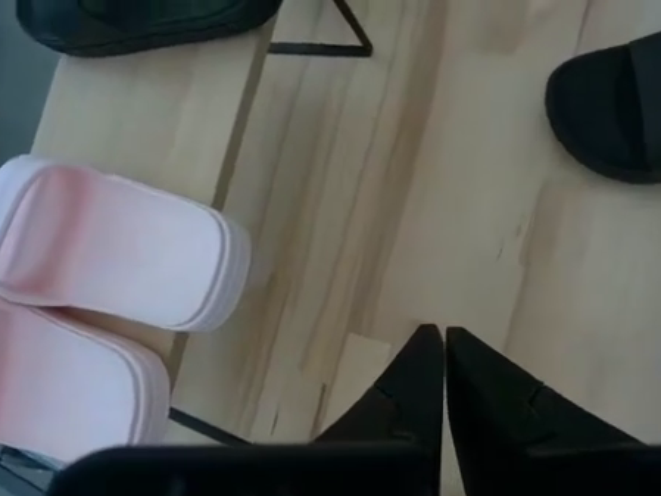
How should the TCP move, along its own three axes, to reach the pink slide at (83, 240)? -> 8.4 inches left, 1.2 inches down, 7.7 inches forward.
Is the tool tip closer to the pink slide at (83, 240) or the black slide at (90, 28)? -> The pink slide.
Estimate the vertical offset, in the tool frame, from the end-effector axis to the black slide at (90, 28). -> 4.0 inches up.
